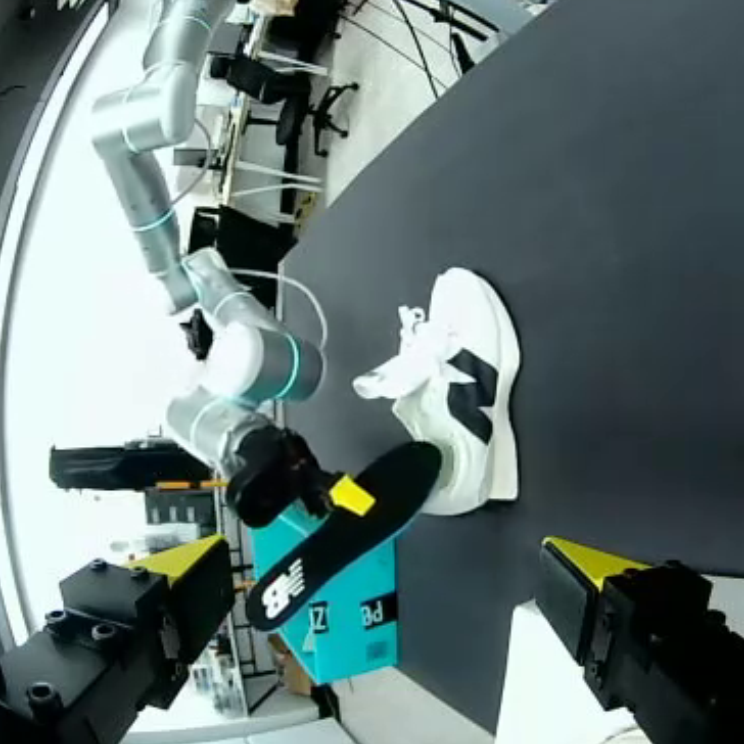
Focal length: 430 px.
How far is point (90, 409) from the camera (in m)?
2.793
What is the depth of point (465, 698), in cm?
50.9
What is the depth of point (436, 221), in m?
0.616
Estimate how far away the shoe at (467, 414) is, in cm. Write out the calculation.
Real span ~ 26.0 cm
Edges: (406, 307), (516, 498)
Span in the image = sqrt((516 - 406)**2 + (498 - 307)**2) = 220 px
Distance from the camera = focal length * real span / span in the image = 430 * 26.0 / 220 = 50.8 cm
